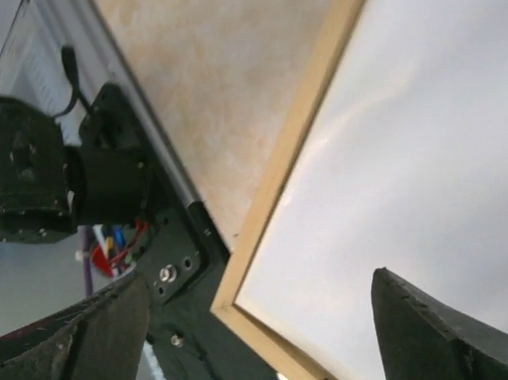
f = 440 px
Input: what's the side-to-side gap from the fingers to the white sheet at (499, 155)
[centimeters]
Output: Right 11.3 centimeters.
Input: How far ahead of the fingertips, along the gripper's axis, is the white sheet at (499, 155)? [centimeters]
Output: 7.5 centimeters.
